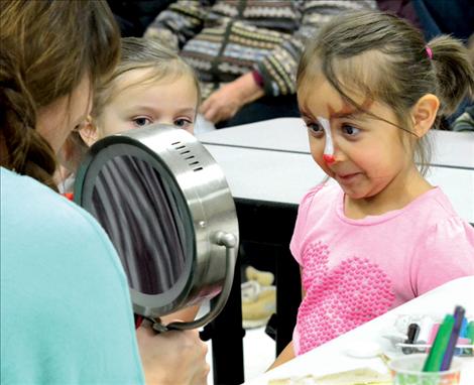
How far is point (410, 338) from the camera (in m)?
1.91
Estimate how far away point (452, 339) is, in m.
1.62
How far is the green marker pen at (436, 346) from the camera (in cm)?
166.3
